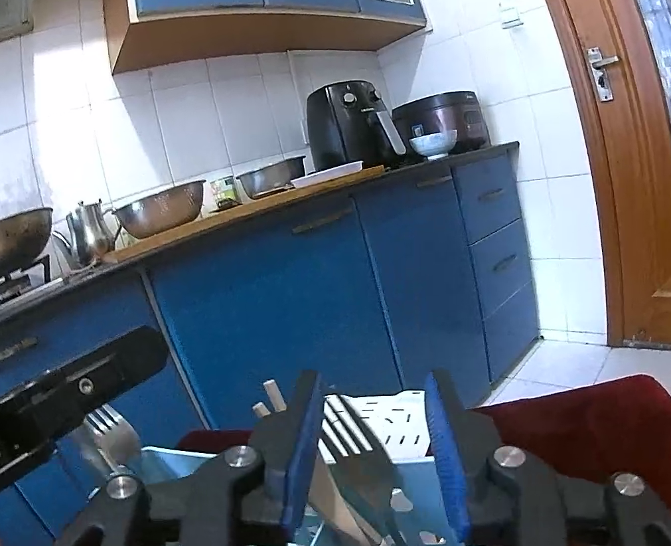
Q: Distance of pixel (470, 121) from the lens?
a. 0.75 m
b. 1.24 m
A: b
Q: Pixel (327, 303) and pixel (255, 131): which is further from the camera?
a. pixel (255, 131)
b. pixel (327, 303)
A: a
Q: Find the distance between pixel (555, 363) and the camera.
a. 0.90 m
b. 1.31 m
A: b
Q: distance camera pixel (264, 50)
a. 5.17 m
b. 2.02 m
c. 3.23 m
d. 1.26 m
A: d
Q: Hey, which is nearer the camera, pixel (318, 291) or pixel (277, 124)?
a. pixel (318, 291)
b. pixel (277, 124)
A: a
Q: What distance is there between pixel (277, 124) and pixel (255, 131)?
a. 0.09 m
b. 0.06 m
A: a
